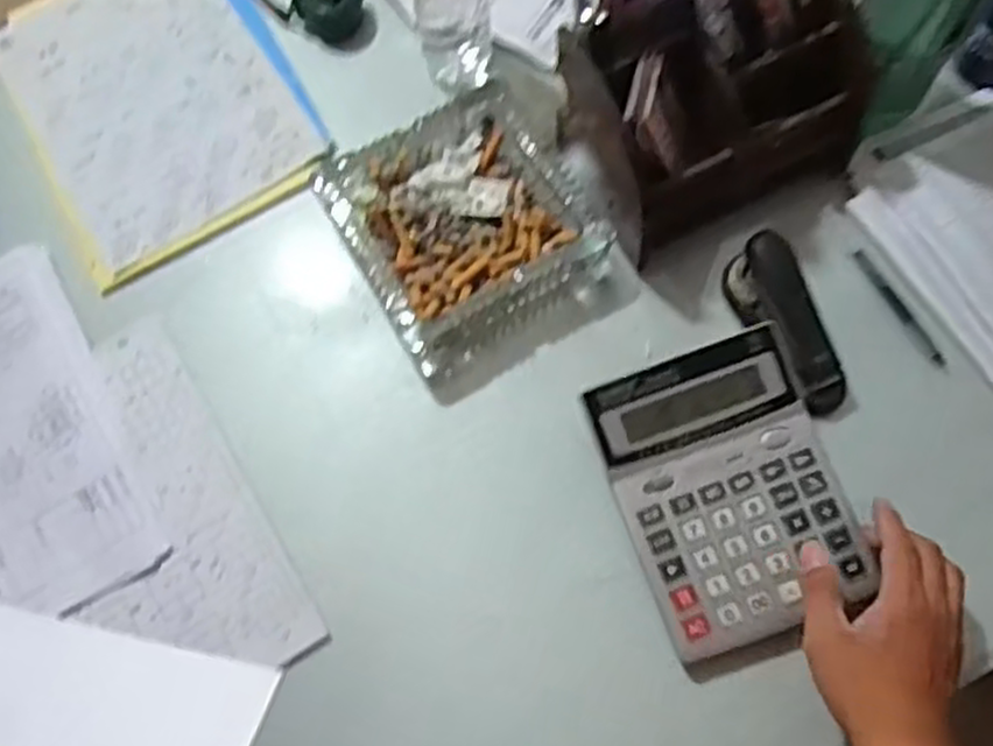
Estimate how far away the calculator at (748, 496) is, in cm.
60.1
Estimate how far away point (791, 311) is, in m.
0.624
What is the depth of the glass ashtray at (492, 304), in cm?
69.7
